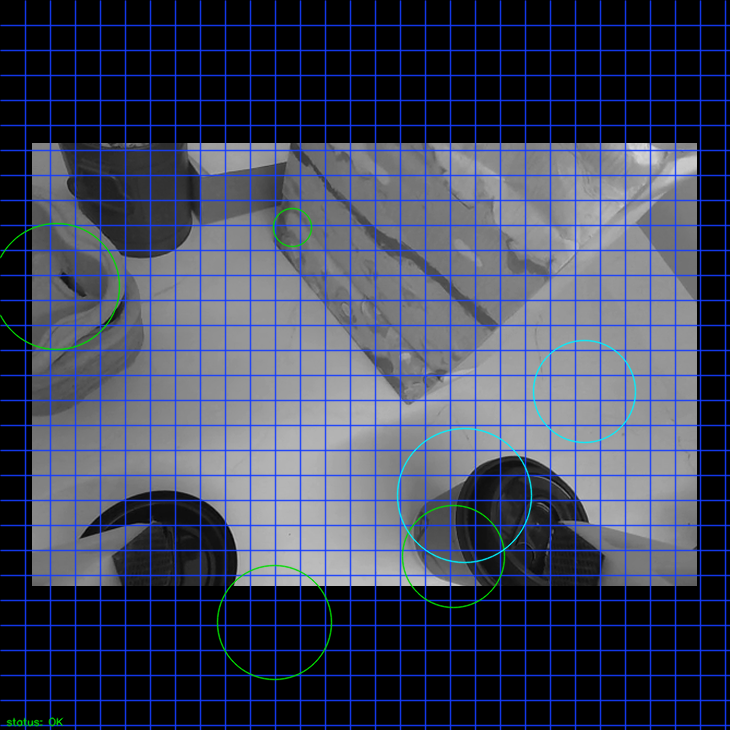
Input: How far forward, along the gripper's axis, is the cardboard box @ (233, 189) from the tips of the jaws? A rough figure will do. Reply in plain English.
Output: About 36 cm, forward only.
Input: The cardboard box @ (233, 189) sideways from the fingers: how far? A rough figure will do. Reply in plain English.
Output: Maybe 11 cm left.
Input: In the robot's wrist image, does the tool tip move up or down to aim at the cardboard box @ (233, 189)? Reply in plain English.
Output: Should be up.
